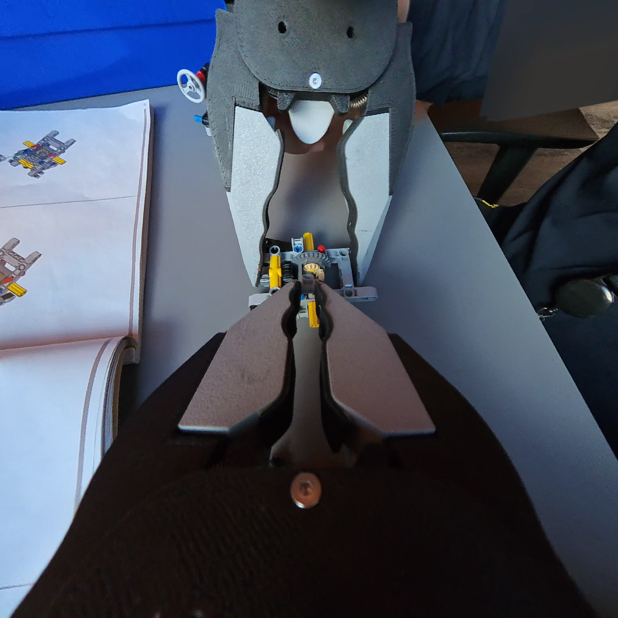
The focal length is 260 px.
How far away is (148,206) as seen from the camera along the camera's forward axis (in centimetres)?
21.6

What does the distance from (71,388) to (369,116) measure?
20.4 cm

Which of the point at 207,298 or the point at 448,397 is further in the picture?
the point at 207,298

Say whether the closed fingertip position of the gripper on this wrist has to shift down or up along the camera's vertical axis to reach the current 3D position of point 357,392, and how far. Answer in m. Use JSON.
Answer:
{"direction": "down", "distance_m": 0.039}

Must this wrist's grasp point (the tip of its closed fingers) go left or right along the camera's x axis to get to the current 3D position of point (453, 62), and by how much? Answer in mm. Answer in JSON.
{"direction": "right", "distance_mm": 133}

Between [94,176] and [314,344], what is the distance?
0.775 feet

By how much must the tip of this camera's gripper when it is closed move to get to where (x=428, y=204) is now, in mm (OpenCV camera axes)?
(112, -82, 90)

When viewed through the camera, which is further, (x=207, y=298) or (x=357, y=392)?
(x=207, y=298)

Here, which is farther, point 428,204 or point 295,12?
point 428,204

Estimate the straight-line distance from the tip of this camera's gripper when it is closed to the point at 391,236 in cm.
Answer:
11.0

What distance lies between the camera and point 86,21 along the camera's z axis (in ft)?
0.749

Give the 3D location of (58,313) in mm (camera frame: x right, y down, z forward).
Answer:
(-163, 3, 168)

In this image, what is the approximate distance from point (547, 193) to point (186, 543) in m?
0.399

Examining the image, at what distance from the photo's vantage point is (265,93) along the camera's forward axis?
14.0 centimetres

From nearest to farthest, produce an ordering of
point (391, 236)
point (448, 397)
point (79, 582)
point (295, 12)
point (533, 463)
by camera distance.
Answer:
point (79, 582), point (448, 397), point (295, 12), point (533, 463), point (391, 236)

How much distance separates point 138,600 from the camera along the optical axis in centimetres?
3.8

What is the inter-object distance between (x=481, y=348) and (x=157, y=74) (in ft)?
1.353

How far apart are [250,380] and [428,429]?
5.0 cm

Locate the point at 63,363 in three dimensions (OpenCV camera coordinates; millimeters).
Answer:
(-126, 28, 133)

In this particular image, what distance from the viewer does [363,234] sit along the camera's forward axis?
0.163 meters

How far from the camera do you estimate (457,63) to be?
24.0 cm

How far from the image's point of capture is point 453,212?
0.240 m

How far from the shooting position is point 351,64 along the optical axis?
0.120m

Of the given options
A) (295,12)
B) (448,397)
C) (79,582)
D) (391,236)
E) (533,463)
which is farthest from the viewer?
(391,236)

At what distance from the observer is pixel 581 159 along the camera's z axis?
261 millimetres

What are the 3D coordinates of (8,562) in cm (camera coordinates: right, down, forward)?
(-12.8, 10.8, 11.0)

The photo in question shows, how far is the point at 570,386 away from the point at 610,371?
5.5cm
